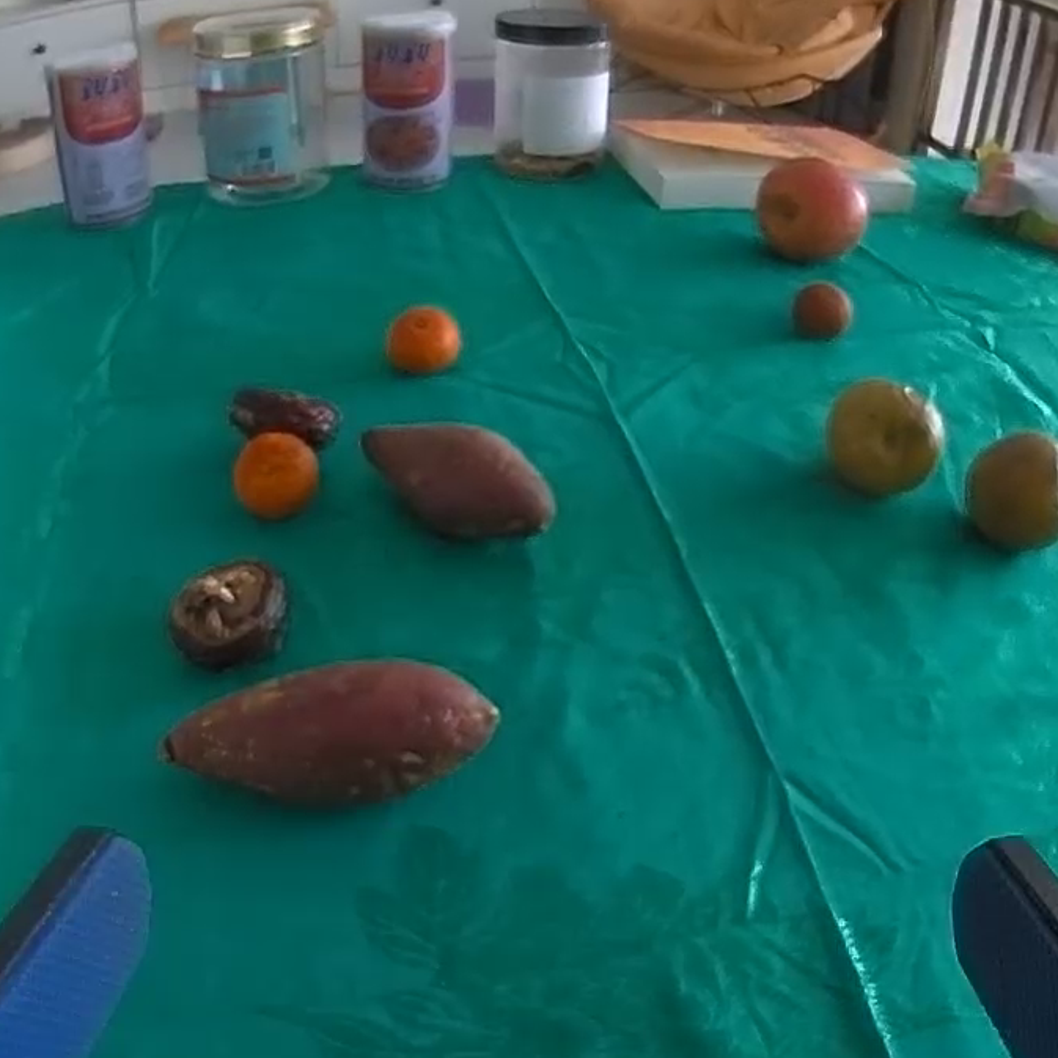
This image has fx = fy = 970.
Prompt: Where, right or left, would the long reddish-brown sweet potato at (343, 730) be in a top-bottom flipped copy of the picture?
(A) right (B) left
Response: (B)

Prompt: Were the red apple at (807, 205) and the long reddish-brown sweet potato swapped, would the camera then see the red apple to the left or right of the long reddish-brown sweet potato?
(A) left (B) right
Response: (A)

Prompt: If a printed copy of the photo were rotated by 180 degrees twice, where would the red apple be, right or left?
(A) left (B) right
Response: (B)

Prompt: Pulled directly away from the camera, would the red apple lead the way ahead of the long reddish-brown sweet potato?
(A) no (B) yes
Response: (B)

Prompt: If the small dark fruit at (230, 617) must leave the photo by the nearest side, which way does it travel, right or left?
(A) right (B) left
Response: (B)

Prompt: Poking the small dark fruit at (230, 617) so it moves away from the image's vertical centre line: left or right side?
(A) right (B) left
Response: (A)

